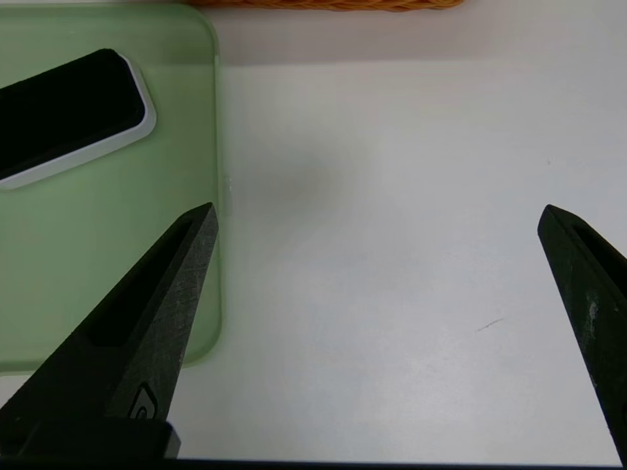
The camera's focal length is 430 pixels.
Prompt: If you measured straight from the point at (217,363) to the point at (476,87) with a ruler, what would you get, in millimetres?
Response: 290 millimetres

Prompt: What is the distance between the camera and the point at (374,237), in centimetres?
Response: 32 centimetres

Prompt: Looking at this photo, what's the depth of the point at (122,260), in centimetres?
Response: 32 centimetres

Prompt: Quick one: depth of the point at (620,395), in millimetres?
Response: 73 millimetres

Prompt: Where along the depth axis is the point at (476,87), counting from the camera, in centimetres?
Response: 32 centimetres

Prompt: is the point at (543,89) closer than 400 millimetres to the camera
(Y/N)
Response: Y

